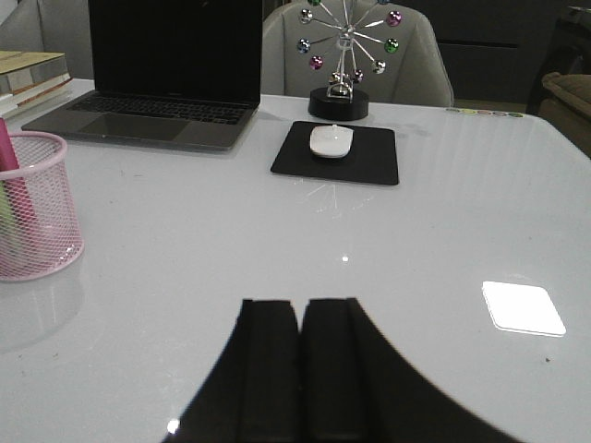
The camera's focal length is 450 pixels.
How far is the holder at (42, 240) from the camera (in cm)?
38.7
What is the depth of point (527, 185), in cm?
58.0
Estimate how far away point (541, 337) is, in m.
0.347
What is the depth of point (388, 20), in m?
0.717
